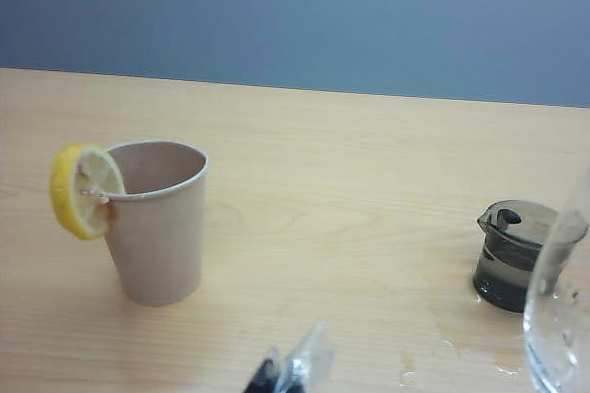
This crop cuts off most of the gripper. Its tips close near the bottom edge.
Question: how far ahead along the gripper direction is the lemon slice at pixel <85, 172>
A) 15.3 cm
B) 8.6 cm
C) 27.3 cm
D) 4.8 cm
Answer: A

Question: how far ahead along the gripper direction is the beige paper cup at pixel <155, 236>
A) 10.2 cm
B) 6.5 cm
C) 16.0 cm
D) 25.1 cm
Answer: C

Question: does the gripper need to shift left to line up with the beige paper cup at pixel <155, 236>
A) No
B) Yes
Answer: B

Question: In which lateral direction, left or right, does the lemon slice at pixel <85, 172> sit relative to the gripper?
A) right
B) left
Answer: B

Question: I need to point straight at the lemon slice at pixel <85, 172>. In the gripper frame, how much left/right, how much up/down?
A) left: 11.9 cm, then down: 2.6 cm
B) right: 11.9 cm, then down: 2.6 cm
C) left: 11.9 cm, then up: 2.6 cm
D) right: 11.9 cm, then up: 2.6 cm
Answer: A

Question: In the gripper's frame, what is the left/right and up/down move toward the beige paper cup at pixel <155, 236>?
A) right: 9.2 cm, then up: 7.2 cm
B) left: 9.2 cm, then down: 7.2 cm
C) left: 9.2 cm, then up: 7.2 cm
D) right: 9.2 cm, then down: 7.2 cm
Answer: B

